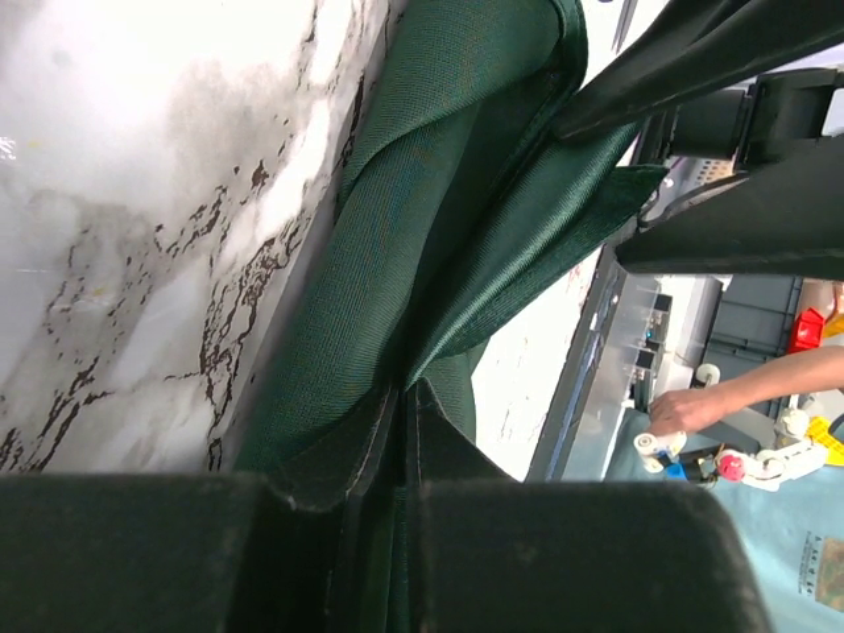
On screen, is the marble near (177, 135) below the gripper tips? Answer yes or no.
No
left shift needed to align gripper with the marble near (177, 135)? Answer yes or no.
Yes
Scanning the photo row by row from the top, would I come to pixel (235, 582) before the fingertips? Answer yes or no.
No
